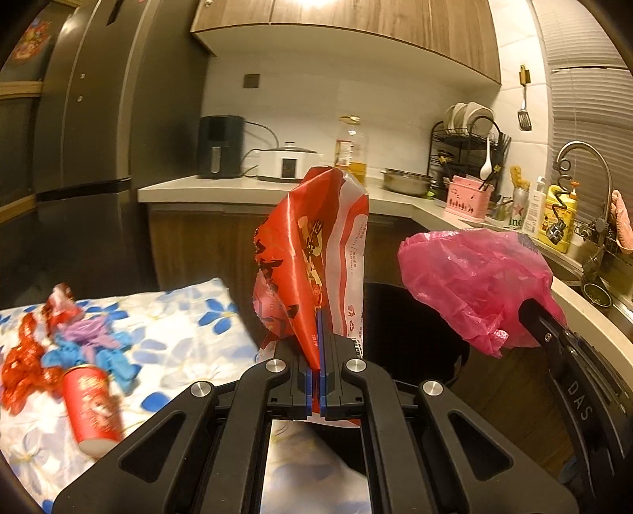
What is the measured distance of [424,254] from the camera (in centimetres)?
14.1

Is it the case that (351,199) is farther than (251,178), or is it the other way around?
(251,178)

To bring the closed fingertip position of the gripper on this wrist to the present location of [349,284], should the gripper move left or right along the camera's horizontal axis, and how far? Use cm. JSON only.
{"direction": "right", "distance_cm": 2.4}

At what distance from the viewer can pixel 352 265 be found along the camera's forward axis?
171 mm

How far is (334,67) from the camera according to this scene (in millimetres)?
1028

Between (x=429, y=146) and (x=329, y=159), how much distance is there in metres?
0.61

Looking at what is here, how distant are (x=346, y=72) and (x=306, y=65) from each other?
22.0 cm

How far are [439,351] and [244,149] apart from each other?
49.36 inches

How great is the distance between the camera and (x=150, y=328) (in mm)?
331

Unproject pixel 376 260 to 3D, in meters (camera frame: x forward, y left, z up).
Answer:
(0.865, -0.220, -0.005)

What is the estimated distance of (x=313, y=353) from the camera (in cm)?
8.3

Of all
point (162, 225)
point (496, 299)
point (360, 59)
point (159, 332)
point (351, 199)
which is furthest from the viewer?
point (360, 59)

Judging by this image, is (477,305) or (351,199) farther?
(351,199)

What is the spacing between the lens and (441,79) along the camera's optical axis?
985mm

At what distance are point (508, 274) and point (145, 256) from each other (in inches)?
40.59

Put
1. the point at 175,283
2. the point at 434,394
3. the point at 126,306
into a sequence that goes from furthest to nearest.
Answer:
the point at 175,283, the point at 126,306, the point at 434,394

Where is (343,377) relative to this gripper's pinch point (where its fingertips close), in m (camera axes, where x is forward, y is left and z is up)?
(-0.056, -0.010, -0.005)

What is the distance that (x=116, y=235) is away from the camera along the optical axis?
638 millimetres

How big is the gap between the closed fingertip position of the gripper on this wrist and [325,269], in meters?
0.03

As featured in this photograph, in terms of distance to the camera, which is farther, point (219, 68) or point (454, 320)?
point (219, 68)

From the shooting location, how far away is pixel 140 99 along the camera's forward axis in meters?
0.55

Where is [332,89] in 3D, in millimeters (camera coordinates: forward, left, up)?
(1085, -93, 907)

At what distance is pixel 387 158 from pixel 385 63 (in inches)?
22.62

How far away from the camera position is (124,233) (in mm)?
650

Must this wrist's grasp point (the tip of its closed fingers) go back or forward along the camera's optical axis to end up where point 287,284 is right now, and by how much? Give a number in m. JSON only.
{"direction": "back", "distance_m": 0.034}

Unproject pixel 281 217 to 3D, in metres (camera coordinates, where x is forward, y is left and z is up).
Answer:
(0.115, 0.016, 0.020)

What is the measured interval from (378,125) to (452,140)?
0.42 m
